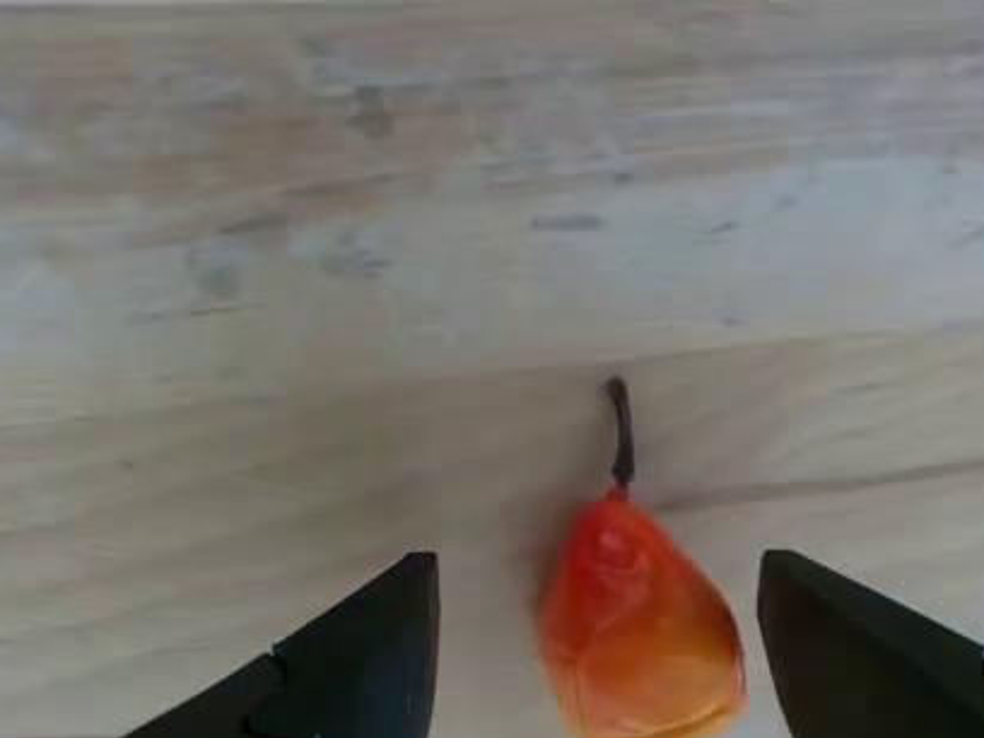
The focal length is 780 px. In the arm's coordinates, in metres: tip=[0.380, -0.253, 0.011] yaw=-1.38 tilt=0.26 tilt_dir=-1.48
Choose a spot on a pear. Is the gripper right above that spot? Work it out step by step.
Pear: pixel (637, 645)
Where the gripper would land: (570, 536)
Error right in the picture: about 0.006 m
Error up in the picture: about -0.010 m
Picture right, in the arm's axes = (cos(yaw), sin(yaw)) = (cos(-1.38), sin(-1.38)) = (0.190, -0.982)
Picture up, in the arm's axes = (-sin(yaw), cos(yaw)) = (0.982, 0.190)
Move = error right * picture right + error up * picture up = 0.006 * (0.190, -0.982) + (-0.010) * (0.982, 0.190) = (-0.009, -0.008) m
Goal = tip + move = (0.380, -0.253) + (-0.009, -0.008) = (0.371, -0.261) m
Distance to move = sqrt((-0.009)^2 + (-0.008)^2) = 0.012 m
Lined up (within 0.02 m)? 0.012 < 0.02, so yes
